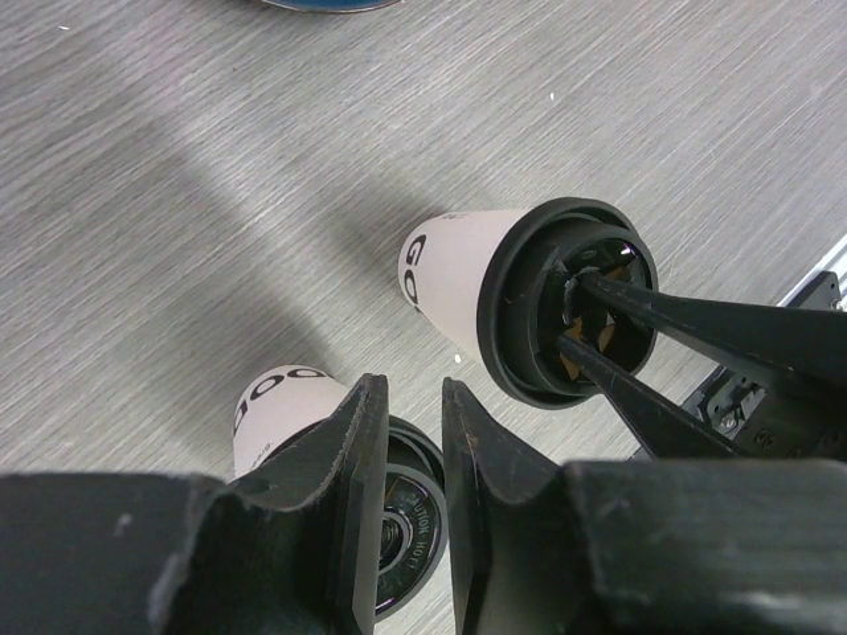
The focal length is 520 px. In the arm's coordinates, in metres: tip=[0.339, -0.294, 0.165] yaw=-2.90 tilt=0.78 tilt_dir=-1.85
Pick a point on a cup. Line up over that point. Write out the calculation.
Cup: pixel (486, 274)
Going straight down, the gripper lands at: (294, 300)
Gap right in the picture ≈ 0.050 m
Gap up in the picture ≈ 0.024 m
Picture right, in the arm's axes = (cos(yaw), sin(yaw)) = (cos(-2.90), sin(-2.90)) = (-0.971, -0.239)
Picture up, in the arm's axes = (-sin(yaw), cos(yaw)) = (0.239, -0.971)
Move = gap right · picture right + gap up · picture up = 0.050 · (-0.971, -0.239) + 0.024 · (0.239, -0.971) = (-0.043, -0.035) m
Target = tip + move = (0.339, -0.294) + (-0.043, -0.035) = (0.296, -0.329) m
Length of the move = √((-0.043)² + (-0.035)²) = 0.055 m
Already lined up (within 0.02 m)? 0.055 ≥ 0.02, so no
